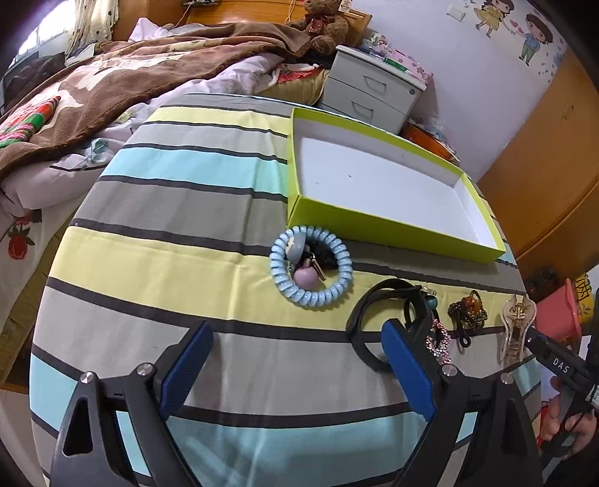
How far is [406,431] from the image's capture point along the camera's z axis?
4.29 inches

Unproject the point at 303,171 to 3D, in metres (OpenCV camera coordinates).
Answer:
(0.007, -0.079, 0.201)

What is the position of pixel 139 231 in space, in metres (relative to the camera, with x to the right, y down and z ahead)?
(-0.109, -0.018, 0.133)

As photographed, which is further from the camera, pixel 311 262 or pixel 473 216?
pixel 473 216

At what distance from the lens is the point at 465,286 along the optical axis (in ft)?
0.627

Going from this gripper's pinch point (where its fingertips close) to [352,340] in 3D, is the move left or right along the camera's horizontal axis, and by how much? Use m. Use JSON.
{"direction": "right", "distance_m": 0.035}

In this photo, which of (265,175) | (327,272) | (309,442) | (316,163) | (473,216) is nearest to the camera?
(309,442)

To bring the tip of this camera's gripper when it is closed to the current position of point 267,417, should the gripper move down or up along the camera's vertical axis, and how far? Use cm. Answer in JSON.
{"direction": "down", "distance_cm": 5.0}

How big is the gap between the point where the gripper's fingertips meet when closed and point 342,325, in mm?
32

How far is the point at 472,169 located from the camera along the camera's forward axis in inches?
41.90

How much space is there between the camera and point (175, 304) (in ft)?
0.388

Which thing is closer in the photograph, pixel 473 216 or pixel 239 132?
pixel 239 132

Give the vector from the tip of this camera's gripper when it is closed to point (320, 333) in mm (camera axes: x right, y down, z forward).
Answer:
(15, 11, 3)

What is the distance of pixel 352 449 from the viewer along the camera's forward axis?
98 mm

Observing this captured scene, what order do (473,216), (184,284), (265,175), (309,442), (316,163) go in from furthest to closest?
(473,216) > (316,163) > (265,175) > (184,284) > (309,442)

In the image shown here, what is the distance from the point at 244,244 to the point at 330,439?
13.4 centimetres

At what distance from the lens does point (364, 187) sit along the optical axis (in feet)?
0.704

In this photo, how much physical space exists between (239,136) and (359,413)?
26.2 cm

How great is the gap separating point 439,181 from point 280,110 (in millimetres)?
252

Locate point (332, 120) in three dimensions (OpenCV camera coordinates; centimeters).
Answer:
(4.1, -15.6, 22.6)

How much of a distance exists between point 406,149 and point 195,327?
12.01 inches

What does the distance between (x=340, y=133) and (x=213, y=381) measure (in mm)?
268

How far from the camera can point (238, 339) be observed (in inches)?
4.68

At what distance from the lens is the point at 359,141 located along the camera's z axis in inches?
9.79

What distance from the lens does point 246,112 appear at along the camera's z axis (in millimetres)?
244

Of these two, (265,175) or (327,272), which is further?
(265,175)

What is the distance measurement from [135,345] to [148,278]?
43 millimetres
